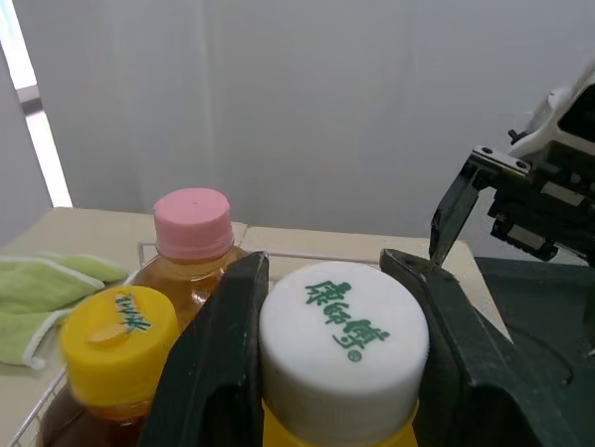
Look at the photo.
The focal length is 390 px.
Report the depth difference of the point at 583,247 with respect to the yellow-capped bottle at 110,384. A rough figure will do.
10 centimeters
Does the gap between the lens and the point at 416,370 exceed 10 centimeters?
No
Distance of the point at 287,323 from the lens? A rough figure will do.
7 centimeters
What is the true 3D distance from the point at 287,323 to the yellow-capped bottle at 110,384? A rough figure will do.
6 centimeters
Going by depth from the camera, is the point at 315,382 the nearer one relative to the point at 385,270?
Yes
